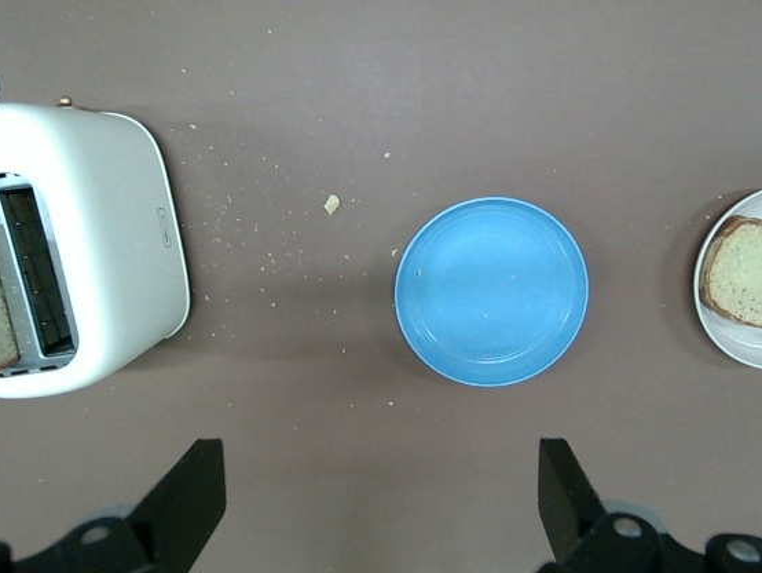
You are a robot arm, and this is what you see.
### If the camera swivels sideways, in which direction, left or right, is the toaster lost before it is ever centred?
right

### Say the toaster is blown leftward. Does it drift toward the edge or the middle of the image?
the edge

